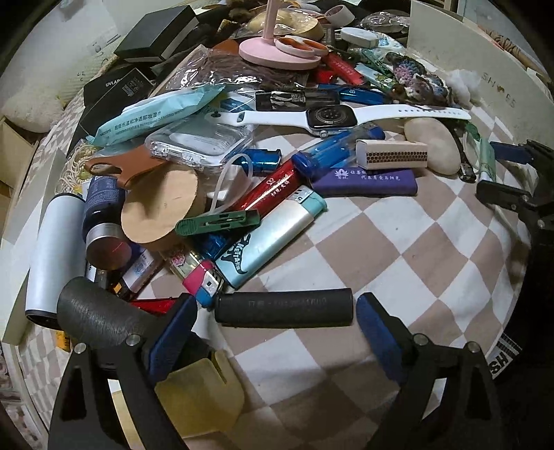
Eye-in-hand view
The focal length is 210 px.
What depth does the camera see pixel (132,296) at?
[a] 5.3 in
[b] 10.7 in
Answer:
[a]
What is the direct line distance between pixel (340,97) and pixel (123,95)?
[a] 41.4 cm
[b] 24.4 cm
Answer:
[b]
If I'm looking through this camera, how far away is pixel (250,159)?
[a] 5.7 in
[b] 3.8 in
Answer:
[a]
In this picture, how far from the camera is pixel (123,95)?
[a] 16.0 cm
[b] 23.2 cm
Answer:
[a]
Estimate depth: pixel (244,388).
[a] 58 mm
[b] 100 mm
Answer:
[b]
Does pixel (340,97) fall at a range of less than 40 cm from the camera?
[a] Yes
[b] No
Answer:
[a]
